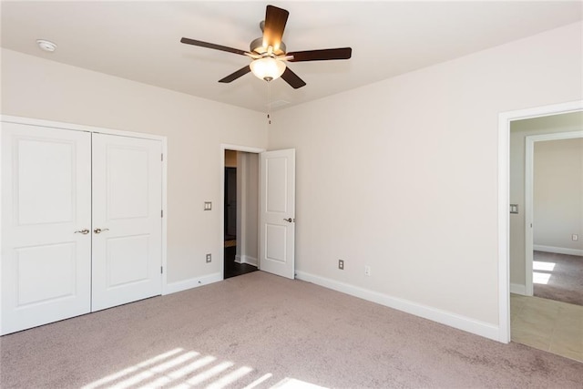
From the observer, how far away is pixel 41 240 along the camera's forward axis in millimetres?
3000

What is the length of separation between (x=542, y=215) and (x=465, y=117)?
17.8ft

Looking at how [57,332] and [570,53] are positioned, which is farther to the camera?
[57,332]

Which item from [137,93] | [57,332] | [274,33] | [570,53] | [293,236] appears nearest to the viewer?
[274,33]

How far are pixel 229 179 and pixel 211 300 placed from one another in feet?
17.1

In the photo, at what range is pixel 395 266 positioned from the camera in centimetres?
349

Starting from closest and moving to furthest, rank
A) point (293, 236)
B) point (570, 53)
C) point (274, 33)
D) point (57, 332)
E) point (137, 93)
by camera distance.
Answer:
point (274, 33)
point (570, 53)
point (57, 332)
point (137, 93)
point (293, 236)

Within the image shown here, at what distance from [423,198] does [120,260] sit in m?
3.63

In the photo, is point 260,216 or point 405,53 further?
point 260,216

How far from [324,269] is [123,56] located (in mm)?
3551

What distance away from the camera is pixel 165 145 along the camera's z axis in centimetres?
388

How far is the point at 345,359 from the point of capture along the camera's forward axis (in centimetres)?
243

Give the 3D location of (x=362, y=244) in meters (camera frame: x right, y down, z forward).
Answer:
(0.92, 0.65, 3.81)

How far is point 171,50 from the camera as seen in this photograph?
2.82 meters

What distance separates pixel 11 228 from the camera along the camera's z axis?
2830mm

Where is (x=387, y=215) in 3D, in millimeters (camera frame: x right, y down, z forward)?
(1170, 255, 3557)

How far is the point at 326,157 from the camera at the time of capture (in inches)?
166

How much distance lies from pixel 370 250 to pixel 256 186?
2.56 metres

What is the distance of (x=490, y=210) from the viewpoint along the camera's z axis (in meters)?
2.79

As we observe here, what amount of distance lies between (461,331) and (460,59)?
272 centimetres

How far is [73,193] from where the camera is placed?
3176 millimetres

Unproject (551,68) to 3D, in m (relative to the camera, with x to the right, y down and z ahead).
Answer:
(2.19, -1.06, 2.46)

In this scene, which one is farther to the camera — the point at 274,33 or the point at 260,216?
the point at 260,216
